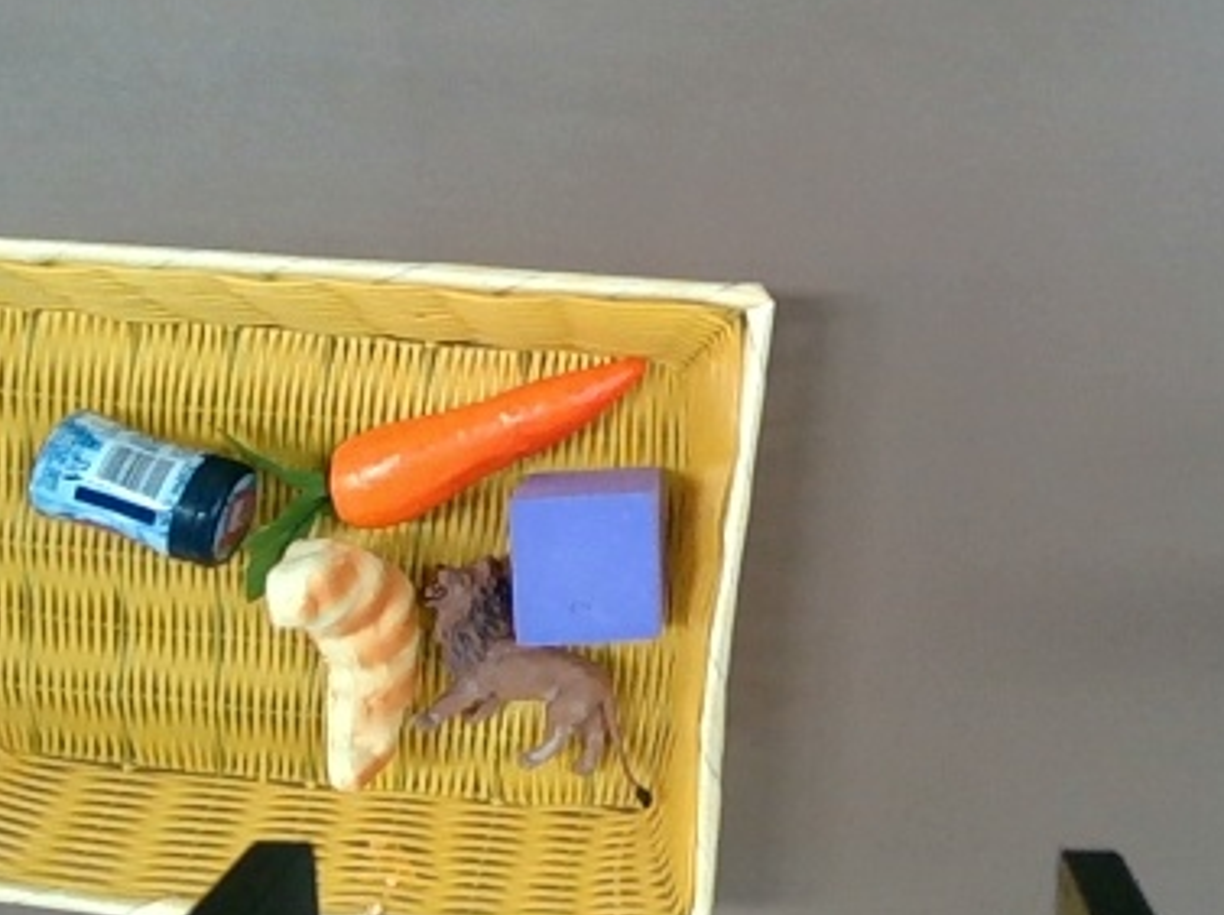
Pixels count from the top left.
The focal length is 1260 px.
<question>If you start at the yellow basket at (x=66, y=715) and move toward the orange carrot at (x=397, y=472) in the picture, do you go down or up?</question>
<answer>up</answer>
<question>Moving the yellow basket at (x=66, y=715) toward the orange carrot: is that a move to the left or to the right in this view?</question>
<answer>right</answer>
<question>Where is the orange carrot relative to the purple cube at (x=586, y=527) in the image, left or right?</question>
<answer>left</answer>
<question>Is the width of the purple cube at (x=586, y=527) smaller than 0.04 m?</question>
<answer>no</answer>
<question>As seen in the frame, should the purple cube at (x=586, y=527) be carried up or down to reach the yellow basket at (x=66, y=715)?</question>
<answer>down</answer>
